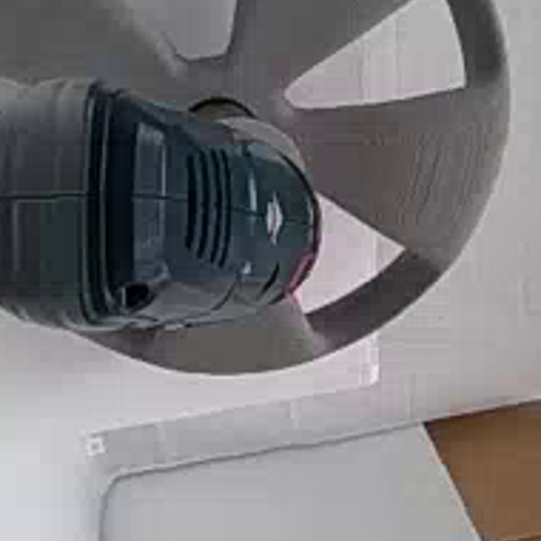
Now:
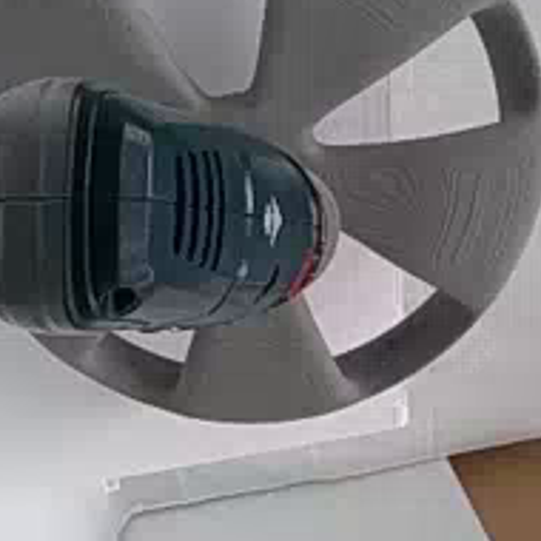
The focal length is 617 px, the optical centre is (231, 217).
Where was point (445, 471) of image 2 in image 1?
[421, 436]
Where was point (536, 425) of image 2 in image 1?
[510, 393]
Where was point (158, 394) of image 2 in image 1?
[141, 347]
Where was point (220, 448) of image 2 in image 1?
[198, 404]
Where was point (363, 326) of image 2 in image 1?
[333, 281]
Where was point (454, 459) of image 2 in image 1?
[429, 425]
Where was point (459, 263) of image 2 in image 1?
[424, 222]
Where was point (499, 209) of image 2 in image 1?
[461, 171]
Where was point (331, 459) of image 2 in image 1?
[311, 425]
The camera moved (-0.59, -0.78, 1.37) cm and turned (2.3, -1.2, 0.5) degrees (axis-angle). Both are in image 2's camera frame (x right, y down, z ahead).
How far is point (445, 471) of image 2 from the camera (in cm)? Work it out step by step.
In image 1: (421, 436)
Lens distortion: small
Without the rotation = (421, 436) rotated by (-2.3, 1.2, -0.5) degrees = (440, 464)
Disparity in y = 464 − 471 = -7 px, too small to triangulate
Depth by eye ≈ 121.4 cm
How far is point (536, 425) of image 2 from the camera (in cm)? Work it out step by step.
In image 1: (510, 393)
Lens distortion: small
Without the rotation = (510, 393) rotated by (-2.3, 1.2, -0.5) degrees = (531, 419)
Disparity in y = 419 − 425 = -6 px, too small to triangulate
Depth by eye ≈ 124.6 cm
